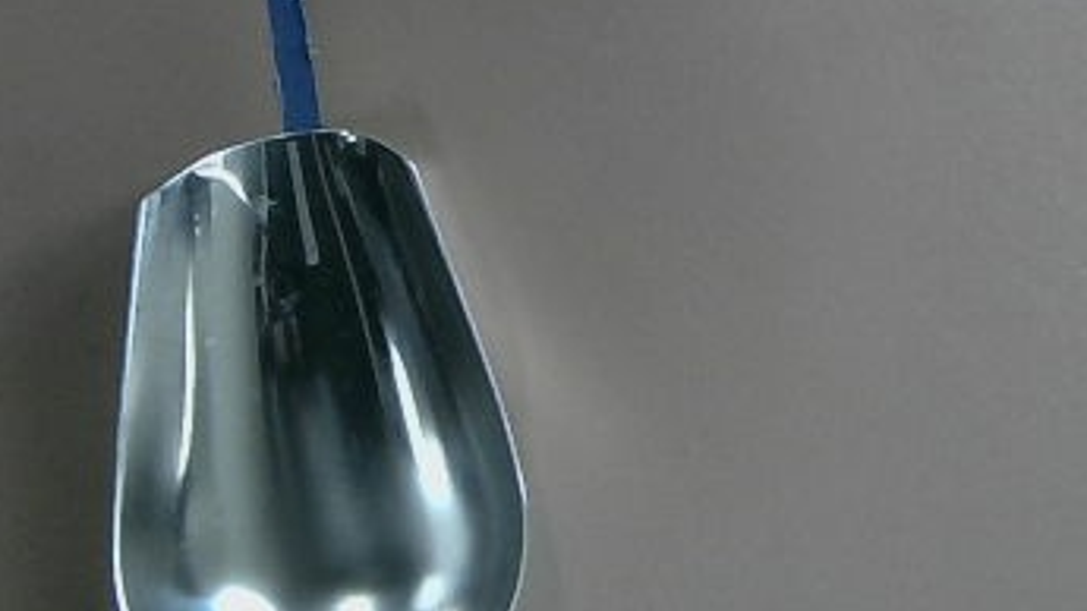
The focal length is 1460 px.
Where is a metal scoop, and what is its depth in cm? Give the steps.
Pixel: (319, 502)
Endpoints: (119, 488), (521, 507)
Size in the image = √((521 - 119)² + (507 - 488)²) = 402 px
Real size ≈ 9.6 cm
Distance = focal length × real size / size in the image = 1460 × 9.6 / 402 = 34.9 cm
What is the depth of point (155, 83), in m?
0.39
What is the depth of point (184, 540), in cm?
34.7
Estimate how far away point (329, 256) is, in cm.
36.3
